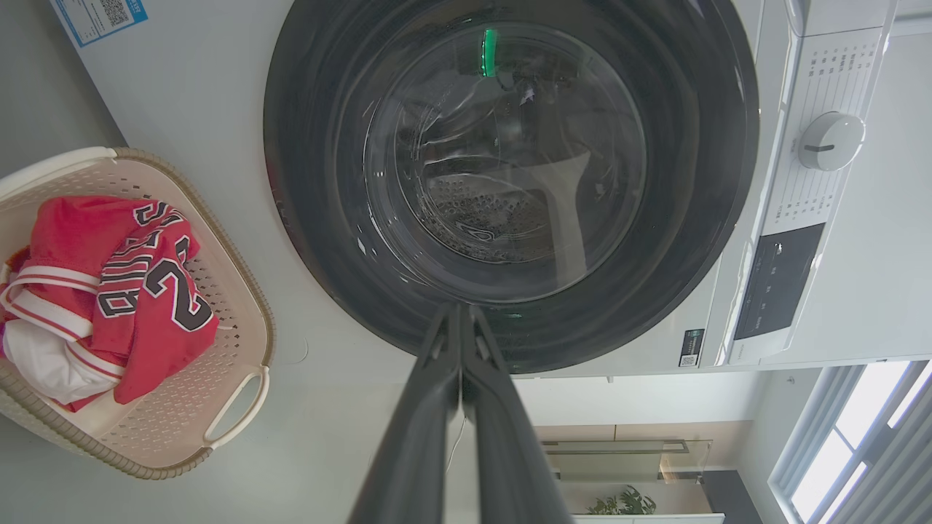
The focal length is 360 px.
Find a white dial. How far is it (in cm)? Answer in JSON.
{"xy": [829, 142], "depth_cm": 27.2}
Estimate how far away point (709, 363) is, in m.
0.40
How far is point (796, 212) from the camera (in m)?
0.31
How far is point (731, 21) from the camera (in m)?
0.23
